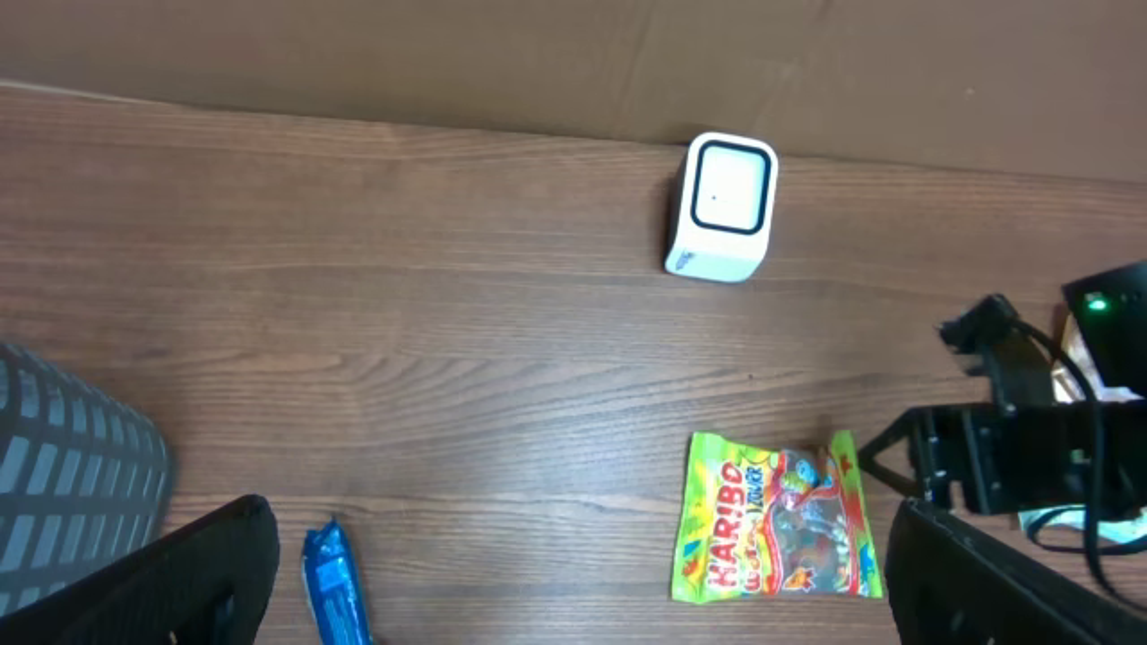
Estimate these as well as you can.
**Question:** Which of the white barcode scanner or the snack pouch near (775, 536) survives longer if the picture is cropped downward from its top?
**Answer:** the snack pouch

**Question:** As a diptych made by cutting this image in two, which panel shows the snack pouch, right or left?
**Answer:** right

